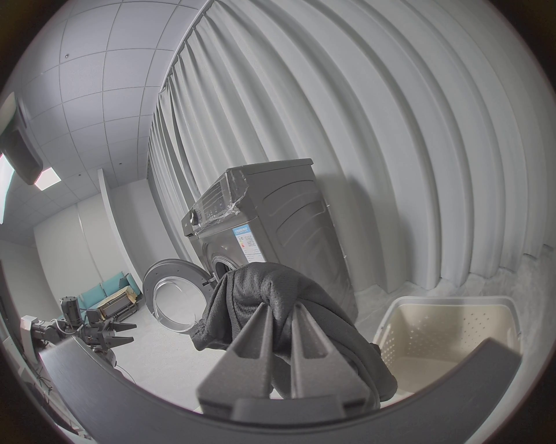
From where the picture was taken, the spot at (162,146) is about 158 cm away.
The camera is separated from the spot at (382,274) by 73 cm.
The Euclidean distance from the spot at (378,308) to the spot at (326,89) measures 115 cm.
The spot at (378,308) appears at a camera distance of 66 cm.
